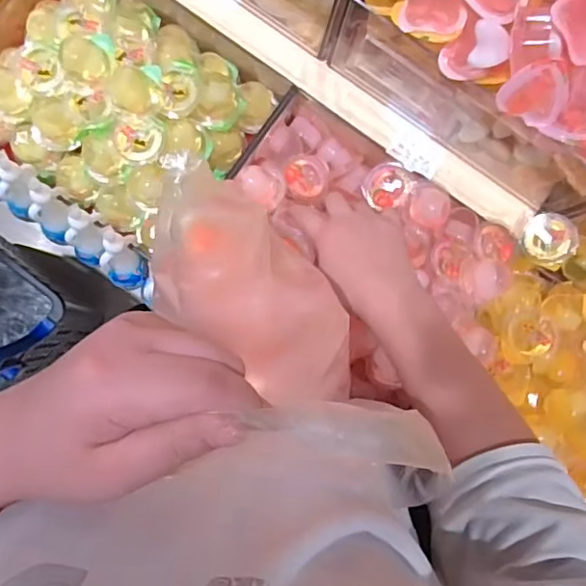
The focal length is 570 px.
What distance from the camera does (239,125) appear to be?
659 mm

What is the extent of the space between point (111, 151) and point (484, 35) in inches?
14.70

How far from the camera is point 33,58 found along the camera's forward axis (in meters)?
0.573

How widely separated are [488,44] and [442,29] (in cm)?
4.2

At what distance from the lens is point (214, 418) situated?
21.7 cm

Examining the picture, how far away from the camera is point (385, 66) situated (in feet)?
1.919

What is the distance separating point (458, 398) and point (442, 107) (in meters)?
0.327

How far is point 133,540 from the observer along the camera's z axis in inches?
9.51

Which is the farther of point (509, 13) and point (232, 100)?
point (232, 100)

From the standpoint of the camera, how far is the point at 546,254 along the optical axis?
0.624 metres

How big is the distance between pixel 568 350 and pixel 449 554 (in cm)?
26.9

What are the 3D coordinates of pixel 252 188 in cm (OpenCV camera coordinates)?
(-4.4, -11.4, 61.5)

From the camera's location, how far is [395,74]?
59.5cm

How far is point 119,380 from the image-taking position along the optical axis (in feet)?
0.696

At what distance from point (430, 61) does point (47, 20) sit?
39.4 cm

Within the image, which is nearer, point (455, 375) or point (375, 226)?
point (455, 375)

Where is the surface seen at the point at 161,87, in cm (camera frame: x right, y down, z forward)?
(-13.5, -21.1, 58.1)

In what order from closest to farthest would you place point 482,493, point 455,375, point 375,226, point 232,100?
point 482,493 < point 455,375 < point 375,226 < point 232,100

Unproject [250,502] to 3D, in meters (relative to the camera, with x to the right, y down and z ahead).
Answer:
(-0.022, 0.106, 0.286)

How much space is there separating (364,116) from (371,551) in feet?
1.518

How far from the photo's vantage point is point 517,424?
0.418 m

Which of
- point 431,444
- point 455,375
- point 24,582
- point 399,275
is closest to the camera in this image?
point 24,582
